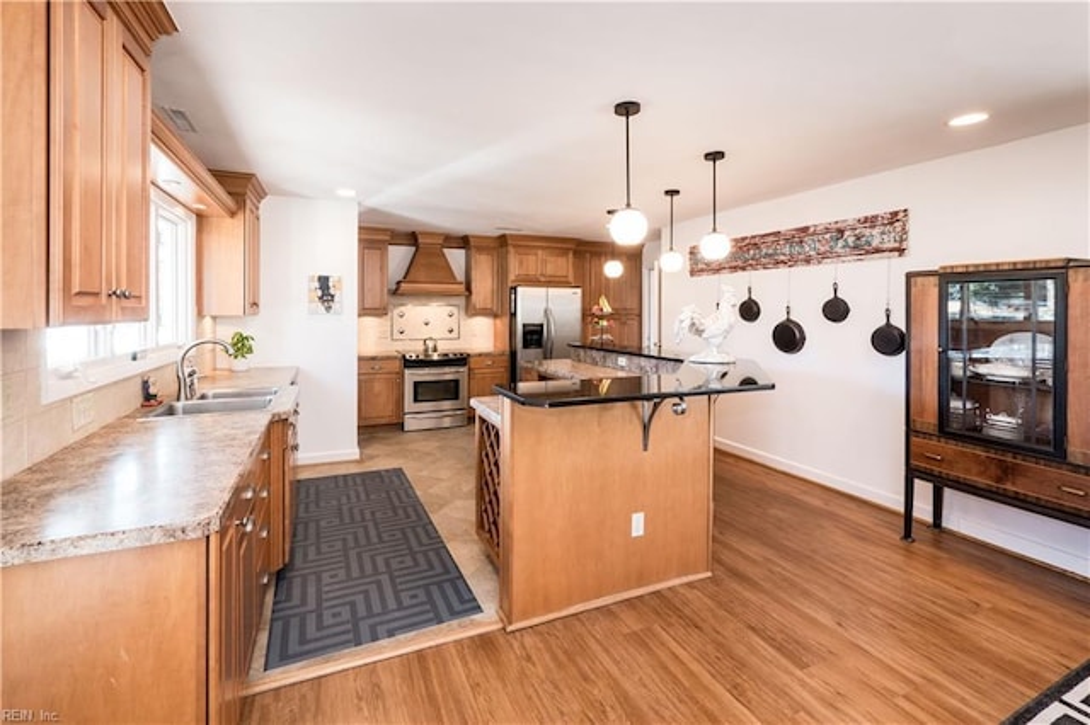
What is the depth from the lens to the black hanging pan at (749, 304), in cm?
492.2
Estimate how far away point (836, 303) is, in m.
4.107
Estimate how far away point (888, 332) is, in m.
3.742
